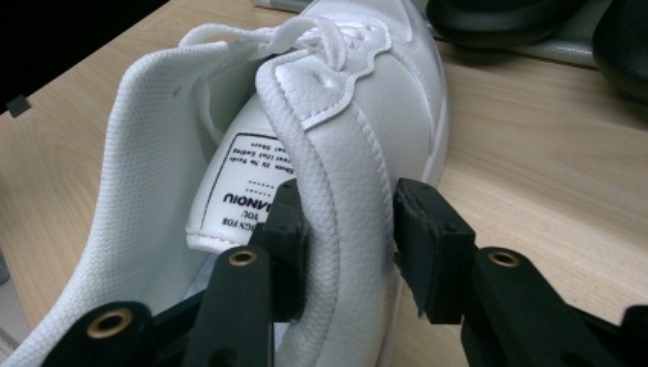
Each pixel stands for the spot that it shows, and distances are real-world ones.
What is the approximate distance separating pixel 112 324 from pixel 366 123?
0.075 meters

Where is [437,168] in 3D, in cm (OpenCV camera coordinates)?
(5.7, -0.8, 16.5)

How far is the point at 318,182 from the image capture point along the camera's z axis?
0.085m

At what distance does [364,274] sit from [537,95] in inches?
6.71

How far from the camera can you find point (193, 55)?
102mm

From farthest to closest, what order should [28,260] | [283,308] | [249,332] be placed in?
[28,260] → [283,308] → [249,332]

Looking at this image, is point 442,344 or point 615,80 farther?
point 615,80

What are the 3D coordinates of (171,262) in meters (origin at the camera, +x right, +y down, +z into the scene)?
(-0.054, 0.028, 0.119)

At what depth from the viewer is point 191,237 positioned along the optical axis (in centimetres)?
11.3

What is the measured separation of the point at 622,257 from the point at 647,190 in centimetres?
3.7

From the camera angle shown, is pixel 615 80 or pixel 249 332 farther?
pixel 615 80

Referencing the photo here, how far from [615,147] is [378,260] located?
0.493ft

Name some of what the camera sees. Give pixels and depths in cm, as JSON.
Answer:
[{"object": "printed tongue label", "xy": [249, 190], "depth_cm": 11.4}]

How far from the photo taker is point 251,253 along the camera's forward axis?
0.236ft

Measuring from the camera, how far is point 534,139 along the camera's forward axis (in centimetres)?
17.3

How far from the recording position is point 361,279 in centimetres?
8.3

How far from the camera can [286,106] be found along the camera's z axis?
91mm

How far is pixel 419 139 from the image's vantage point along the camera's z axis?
0.142 metres
